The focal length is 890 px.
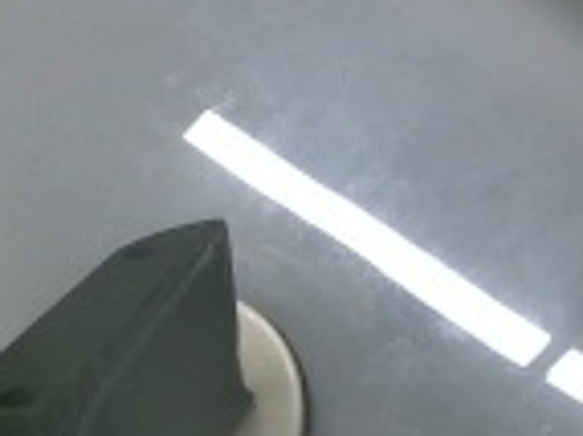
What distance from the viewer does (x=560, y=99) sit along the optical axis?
0.12 m

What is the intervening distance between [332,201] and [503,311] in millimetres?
29

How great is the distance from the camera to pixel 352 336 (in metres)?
0.12

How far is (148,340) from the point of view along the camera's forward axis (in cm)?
7.4

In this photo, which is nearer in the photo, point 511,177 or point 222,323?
point 222,323

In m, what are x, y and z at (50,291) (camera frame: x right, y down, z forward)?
(-0.031, 0.010, 0.128)

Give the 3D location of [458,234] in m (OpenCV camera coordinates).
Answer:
(0.023, 0.002, 0.118)

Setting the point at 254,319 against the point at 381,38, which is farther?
the point at 381,38

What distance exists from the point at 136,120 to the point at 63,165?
12 millimetres

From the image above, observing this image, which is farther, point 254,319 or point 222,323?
point 254,319

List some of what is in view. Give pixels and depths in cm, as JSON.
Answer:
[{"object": "small white disc", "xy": [254, 433], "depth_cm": 10.8}]

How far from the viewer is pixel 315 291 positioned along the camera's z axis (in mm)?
119

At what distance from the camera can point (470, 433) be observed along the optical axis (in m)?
0.10

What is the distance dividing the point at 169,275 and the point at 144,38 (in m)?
0.07

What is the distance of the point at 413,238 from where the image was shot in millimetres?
119

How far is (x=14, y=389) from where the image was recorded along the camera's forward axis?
0.07 metres

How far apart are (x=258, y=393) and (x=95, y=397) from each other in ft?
0.15

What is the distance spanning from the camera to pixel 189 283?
0.08 metres
